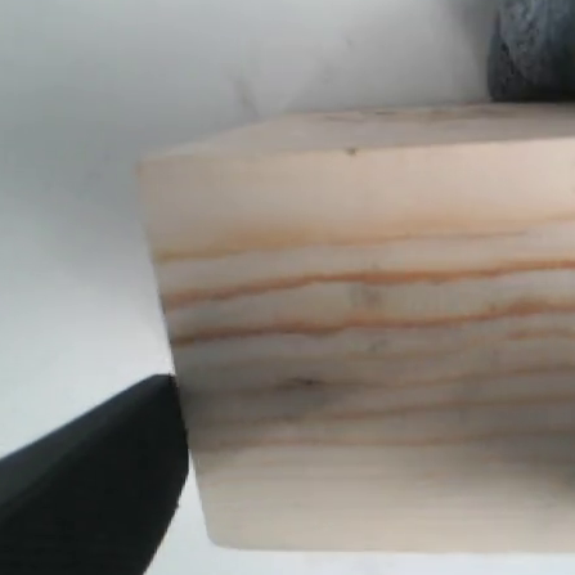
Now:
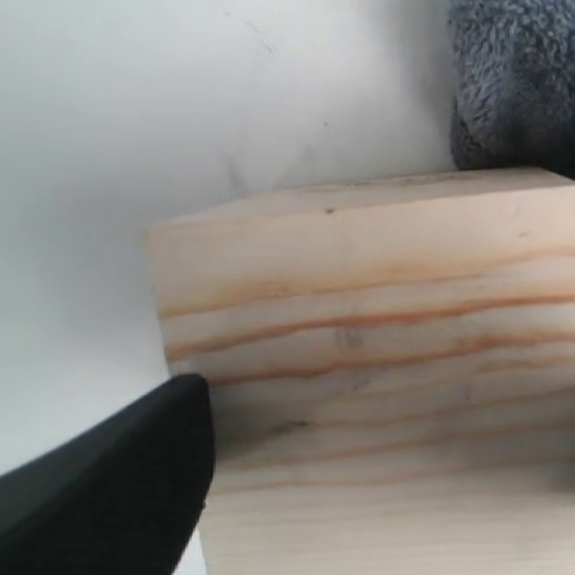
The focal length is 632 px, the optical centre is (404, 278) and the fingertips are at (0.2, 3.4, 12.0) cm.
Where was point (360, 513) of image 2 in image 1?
[369, 474]
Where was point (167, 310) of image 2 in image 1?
[163, 253]
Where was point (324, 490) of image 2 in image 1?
[330, 451]
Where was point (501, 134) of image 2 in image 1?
[546, 62]
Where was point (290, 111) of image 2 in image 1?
[308, 26]
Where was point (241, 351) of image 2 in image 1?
[245, 302]
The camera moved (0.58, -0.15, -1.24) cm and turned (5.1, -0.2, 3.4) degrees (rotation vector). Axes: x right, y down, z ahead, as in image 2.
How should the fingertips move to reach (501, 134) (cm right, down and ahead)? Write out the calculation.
Same point in image 1: (546, 62)
Lens distortion: small
Corrected for the turn = (546, 62) rotated by (-5.1, 0.2, -3.4) degrees = (533, 115)
Parallax in x = 533 − 501 = 32 px
Pixels from centre = 533 − 404 = 129 px
Depth = (focal length × move right − pixels from centre × move ahead) ÷ parallax = (632 × 0.58 − 129 × (-1.24)) ÷ 32 = (366.56 − (-159.96)) ÷ 32 = 526.52 ÷ 32 = 16.5 cm
Right of the camera = (x − centre x) × depth ÷ focal length = (501 − 404) × 16.5 ÷ 632 = 2.5 cm
Down from the camera = (y − centre y) × depth ÷ focal length = (134 − 278) × 16.5 ÷ 632 = -3.8 cm
From the fingertips = (right, down, depth) − fingertips = (2.5, -3.8, 16.5) − (0.2, 3.4, 12.0) = (2.3, -7.2, 4.5) cm
Would the fingertips close on that exact spot? no
